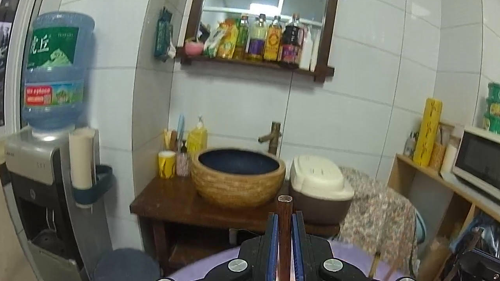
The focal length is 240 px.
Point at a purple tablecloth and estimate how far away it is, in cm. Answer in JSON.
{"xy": [195, 272], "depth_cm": 50.7}
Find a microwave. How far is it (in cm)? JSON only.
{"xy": [492, 166], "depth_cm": 72.7}
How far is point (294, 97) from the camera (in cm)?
116.1
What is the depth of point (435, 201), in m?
1.16
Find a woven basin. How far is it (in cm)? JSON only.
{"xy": [238, 177], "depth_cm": 78.8}
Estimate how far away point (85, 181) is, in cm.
54.0
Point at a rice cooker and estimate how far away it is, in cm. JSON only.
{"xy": [320, 185], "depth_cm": 77.5}
